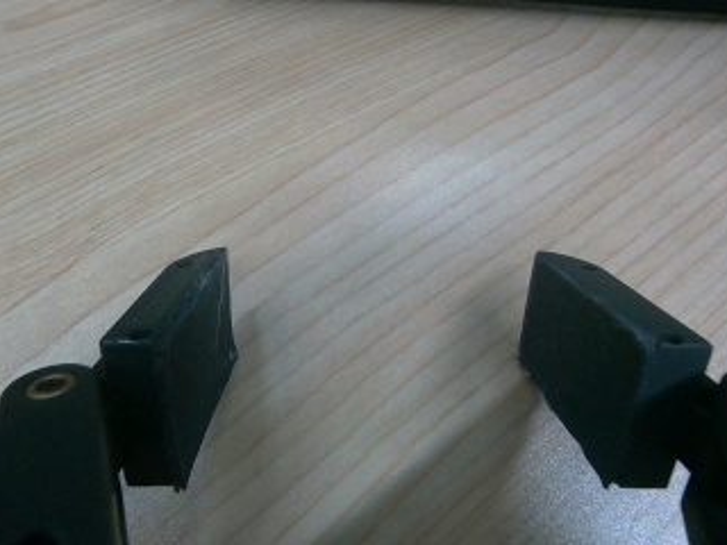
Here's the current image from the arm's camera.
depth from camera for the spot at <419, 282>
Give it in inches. About 4.5 inches.
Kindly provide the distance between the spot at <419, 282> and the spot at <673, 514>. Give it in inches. Roughly 2.5 inches.
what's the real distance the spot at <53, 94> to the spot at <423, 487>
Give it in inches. The distance is about 5.6 inches.
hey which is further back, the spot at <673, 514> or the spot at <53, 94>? The spot at <53, 94> sits farther back.
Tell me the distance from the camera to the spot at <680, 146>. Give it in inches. It's roughly 5.4 inches from the lens.
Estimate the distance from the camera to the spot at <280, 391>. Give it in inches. Close to 4.0 inches.
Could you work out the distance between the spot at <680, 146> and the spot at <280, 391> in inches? Best guess: 4.9 inches.
